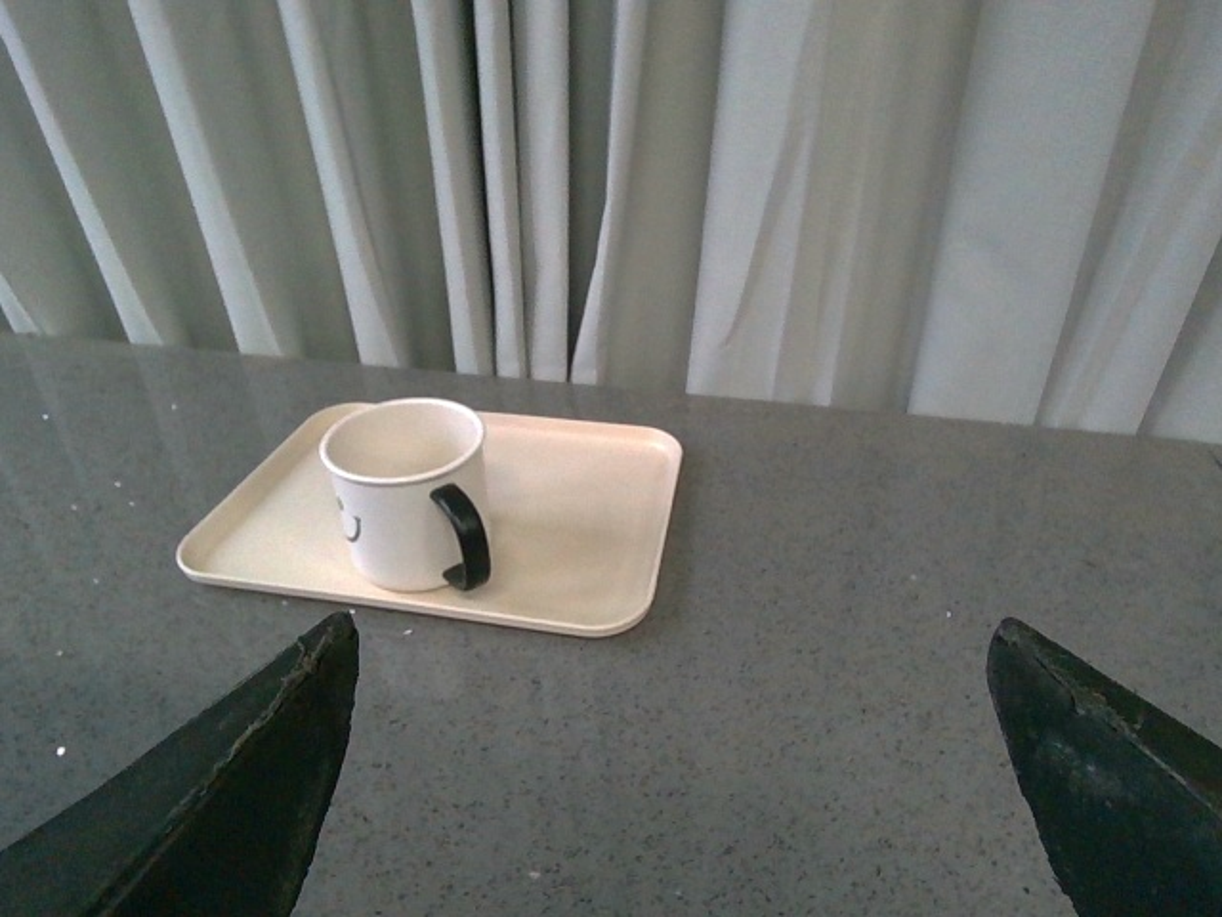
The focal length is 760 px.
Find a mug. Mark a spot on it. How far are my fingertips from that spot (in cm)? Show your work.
Where the fingertips would meet: at (671, 638), depth ≈ 10.0 cm
Mug: at (405, 459), depth ≈ 47.3 cm
Ahead = object depth - fingertip depth = 47.3 - 10.0 = 37.3 cm
Right of the fingertips ≈ -13.6 cm
Down from the fingertips ≈ -2.8 cm
Total distance = sqrt(ahead^2 + right^2 + down^2) = sqrt(37.3^2 + (-13.6)^2 + (-2.8)^2) = 39.8 cm
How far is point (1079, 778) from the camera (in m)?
0.08
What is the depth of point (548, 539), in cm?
49.8
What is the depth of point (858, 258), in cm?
58.4
